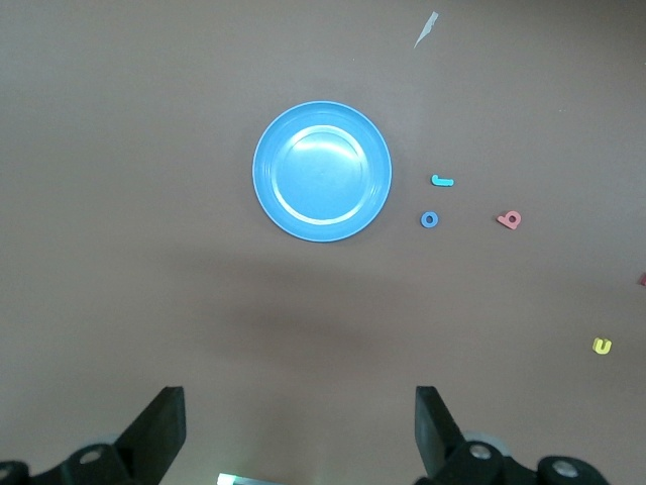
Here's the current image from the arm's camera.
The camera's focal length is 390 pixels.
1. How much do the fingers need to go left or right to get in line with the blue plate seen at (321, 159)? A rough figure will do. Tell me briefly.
From here, 3 mm to the right.
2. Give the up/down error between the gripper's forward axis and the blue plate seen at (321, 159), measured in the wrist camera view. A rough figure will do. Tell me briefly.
154 mm up.
